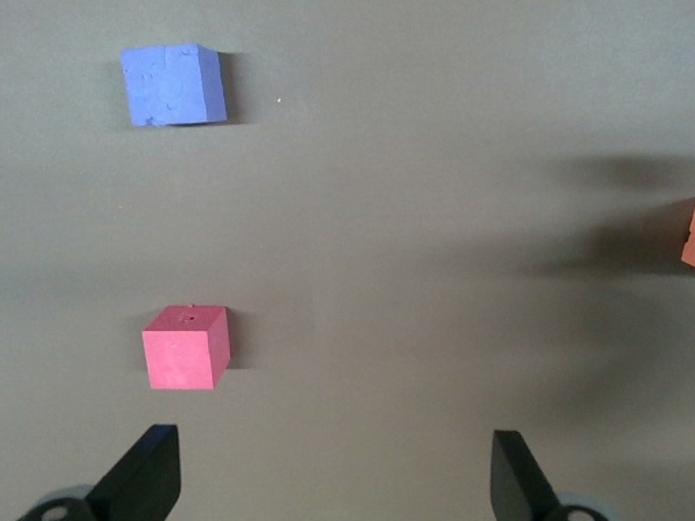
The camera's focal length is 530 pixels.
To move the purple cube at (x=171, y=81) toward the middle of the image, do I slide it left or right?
Right
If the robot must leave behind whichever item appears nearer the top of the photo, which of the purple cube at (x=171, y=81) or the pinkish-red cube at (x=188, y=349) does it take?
The pinkish-red cube
